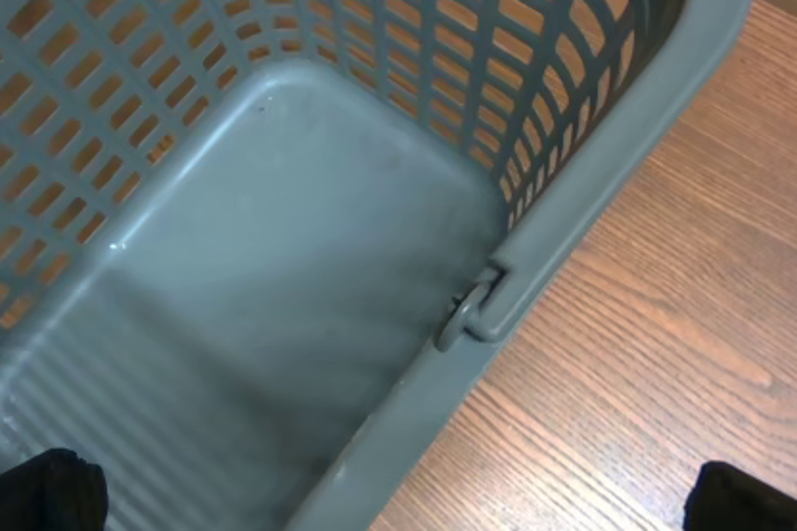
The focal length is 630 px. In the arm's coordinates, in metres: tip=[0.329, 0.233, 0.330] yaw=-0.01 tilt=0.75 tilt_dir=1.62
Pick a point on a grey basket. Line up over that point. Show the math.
Grey basket: at (205, 161)
Where the gripper would land: (400, 474)
Gap right in the picture ≈ -0.152 m
Gap up in the picture ≈ 0.209 m
Picture right, in the arm's axes = (cos(yaw), sin(yaw)) = (cos(-0.01), sin(-0.01)) = (1.000, -0.010)
Picture up, in the arm's axes = (-sin(yaw), cos(yaw)) = (0.010, 1.000)
Move = gap right × picture right + gap up × picture up = -0.152 × (1.000, -0.010) + 0.209 × (0.010, 1.000) = (-0.150, 0.211) m
Goal = tip + move = (0.329, 0.233) + (-0.150, 0.211) = (0.179, 0.444) m
Length of the move = √((-0.150)² + 0.211²) = 0.259 m
Already lined up (within 0.02 m)? 0.259 ≥ 0.02, so no
